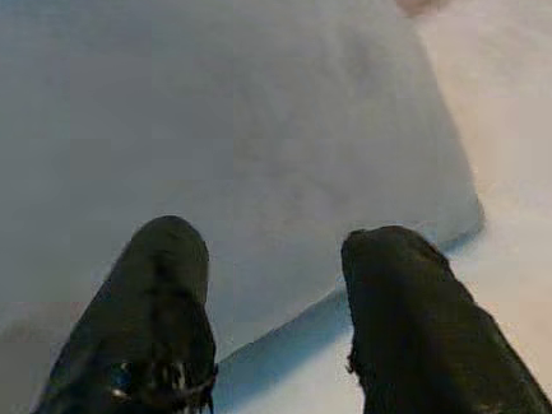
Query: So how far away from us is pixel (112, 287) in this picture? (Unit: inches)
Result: Approx. 2.9 inches
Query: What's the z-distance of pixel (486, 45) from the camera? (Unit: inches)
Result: Approx. 24.0 inches
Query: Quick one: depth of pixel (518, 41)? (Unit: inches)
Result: Approx. 23.9 inches
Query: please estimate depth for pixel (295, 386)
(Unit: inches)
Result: Approx. 10.6 inches
